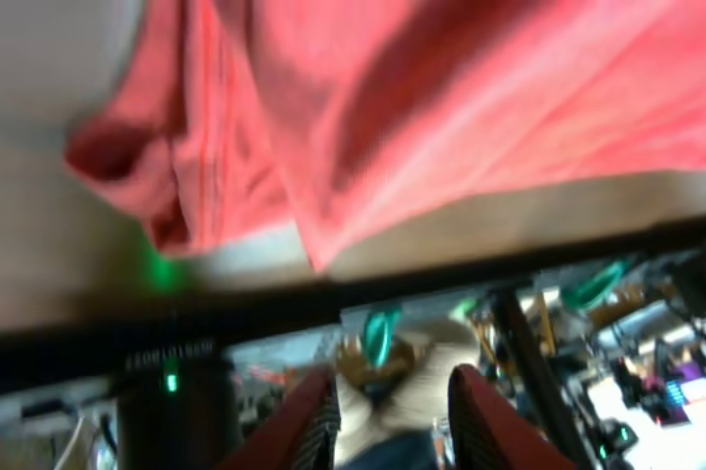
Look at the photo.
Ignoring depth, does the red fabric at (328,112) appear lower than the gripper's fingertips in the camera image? No.
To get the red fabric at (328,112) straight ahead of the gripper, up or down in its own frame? The gripper should go up.
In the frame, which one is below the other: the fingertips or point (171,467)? Point (171,467) appears below the fingertips in the frame.
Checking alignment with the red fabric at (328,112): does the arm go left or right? Left, I think.
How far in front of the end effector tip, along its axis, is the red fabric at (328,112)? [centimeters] The red fabric at (328,112): 5.0 cm.
